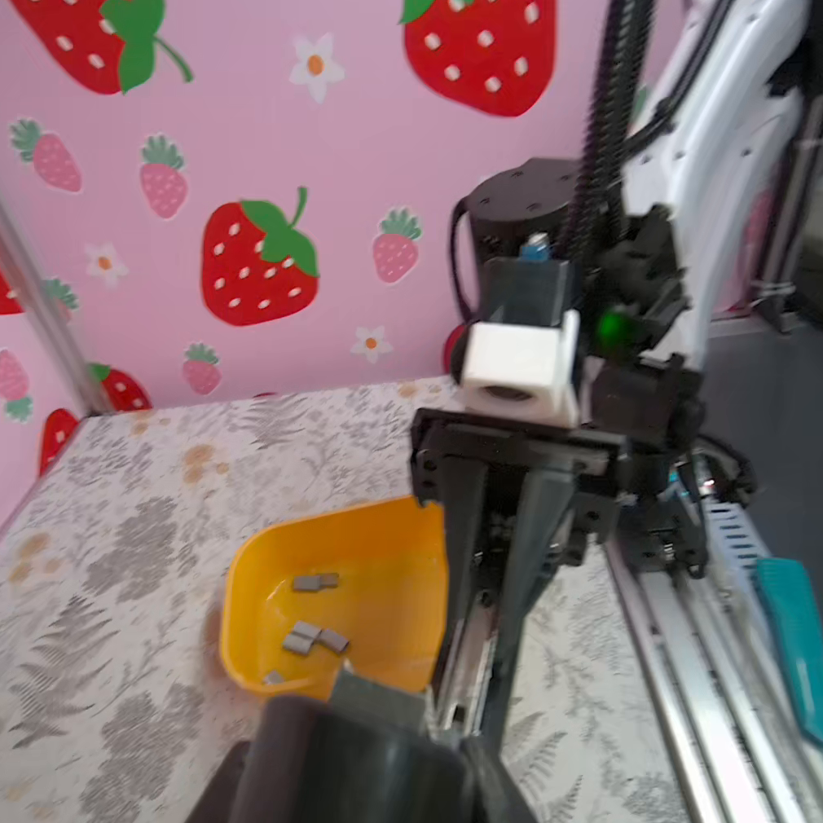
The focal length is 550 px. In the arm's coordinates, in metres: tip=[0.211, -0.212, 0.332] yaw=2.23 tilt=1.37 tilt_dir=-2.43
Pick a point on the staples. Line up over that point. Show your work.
Staples: pixel (306, 640)
Where the gripper would land: below the picture
Gap right in the picture ≈ -0.125 m
Gap up in the picture ≈ 0.246 m
Picture right, in the arm's axes = (cos(yaw), sin(yaw)) = (cos(2.23), sin(2.23)) = (-0.612, 0.790)
Picture up, in the arm's axes = (-sin(yaw), cos(yaw)) = (-0.790, -0.612)
Move = gap right · picture right + gap up · picture up = -0.125 · (-0.612, 0.790) + 0.246 · (-0.790, -0.612) = (-0.118, -0.249) m
Goal = tip + move = (0.211, -0.212) + (-0.118, -0.249) = (0.093, -0.461) m
Distance to move = √((-0.118)² + (-0.249)²) = 0.276 m
Already lined up (within 0.02 m)? 0.276 ≥ 0.02, so no
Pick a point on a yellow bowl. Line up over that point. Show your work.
Yellow bowl: pixel (264, 618)
Where the gripper would land: below the picture
Gap right in the picture ≈ -0.169 m
Gap up in the picture ≈ 0.275 m
Picture right, in the arm's axes = (cos(yaw), sin(yaw)) = (cos(2.23), sin(2.23)) = (-0.612, 0.790)
Picture up, in the arm's axes = (-sin(yaw), cos(yaw)) = (-0.790, -0.612)
Move = gap right · picture right + gap up · picture up = -0.169 · (-0.612, 0.790) + 0.275 · (-0.790, -0.612) = (-0.114, -0.302) m
Goal = tip + move = (0.211, -0.212) + (-0.114, -0.302) = (0.097, -0.514) m
Distance to move = √((-0.114)² + (-0.302)²) = 0.323 m
Already lined up (within 0.02 m)? 0.323 ≥ 0.02, so no
